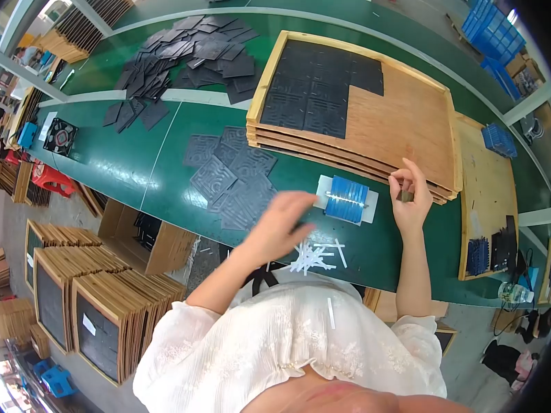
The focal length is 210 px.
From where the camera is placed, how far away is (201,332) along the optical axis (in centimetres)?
27.2

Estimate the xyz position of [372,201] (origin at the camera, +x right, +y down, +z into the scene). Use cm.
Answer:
(20.2, -0.9, 40.8)

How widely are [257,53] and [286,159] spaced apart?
319 millimetres

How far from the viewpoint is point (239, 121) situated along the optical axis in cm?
44.2

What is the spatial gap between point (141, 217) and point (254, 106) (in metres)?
1.09

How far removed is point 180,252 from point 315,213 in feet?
2.79

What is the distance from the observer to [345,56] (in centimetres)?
39.3

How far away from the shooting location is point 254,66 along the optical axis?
45.3cm

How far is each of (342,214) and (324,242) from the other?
0.07 meters

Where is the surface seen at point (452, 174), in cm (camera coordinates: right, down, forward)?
(40.7, -7.1, 35.1)

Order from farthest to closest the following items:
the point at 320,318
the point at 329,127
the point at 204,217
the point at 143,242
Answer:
1. the point at 143,242
2. the point at 204,217
3. the point at 329,127
4. the point at 320,318

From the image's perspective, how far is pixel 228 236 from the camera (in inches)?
16.98

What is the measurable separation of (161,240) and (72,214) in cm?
126.8

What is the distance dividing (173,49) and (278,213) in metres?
0.62

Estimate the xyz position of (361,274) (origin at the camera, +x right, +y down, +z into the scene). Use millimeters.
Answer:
(182, 141, 402)

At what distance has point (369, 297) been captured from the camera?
31.51 inches

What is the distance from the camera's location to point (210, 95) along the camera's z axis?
45.6cm

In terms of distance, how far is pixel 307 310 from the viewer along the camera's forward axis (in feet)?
0.98

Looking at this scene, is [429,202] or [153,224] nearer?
[429,202]

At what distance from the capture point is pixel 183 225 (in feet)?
1.43

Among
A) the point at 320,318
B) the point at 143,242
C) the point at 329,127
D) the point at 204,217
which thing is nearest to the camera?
the point at 320,318

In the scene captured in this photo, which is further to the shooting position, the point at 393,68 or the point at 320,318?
the point at 393,68
